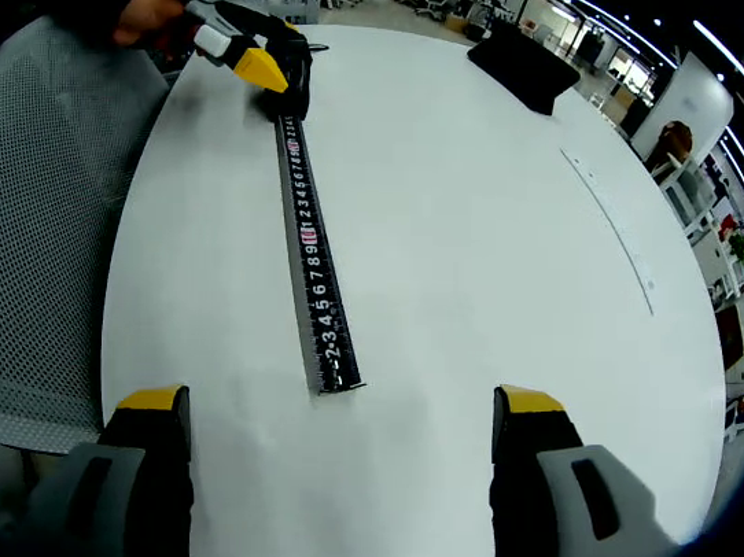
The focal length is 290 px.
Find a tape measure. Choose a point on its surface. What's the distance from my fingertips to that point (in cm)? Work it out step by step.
Where the fingertips would meet: at (341, 387), depth ≈ 12.5 cm
Tape measure: at (328, 353), depth ≈ 15.5 cm
Ahead = object depth − fingertip depth = 15.5 − 12.5 = 3.0 cm
Right of the fingertips ≈ -0.6 cm
Down from the fingertips ≈ -0.7 cm
Distance = √(ahead² + right² + down²) = √(3.0² + (-0.6)² + (-0.7)²) = 3.1 cm
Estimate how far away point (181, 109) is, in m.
0.286
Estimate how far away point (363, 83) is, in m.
0.344
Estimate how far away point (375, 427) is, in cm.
14.8
